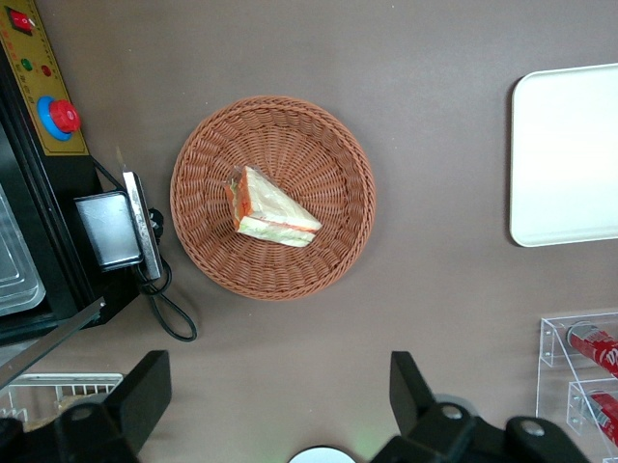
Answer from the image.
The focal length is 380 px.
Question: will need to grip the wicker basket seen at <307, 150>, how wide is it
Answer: It's about 288 millimeters across.

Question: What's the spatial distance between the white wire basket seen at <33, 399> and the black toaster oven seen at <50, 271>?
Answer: roughly 356 millimeters

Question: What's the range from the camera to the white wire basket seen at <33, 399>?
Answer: It's 662 millimeters away.

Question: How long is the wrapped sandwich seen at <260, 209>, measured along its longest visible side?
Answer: It comes to about 144 millimeters.

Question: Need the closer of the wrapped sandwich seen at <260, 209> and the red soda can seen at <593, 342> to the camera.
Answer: That would be the wrapped sandwich.

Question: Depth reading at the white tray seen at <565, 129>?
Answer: That's 564 millimeters.

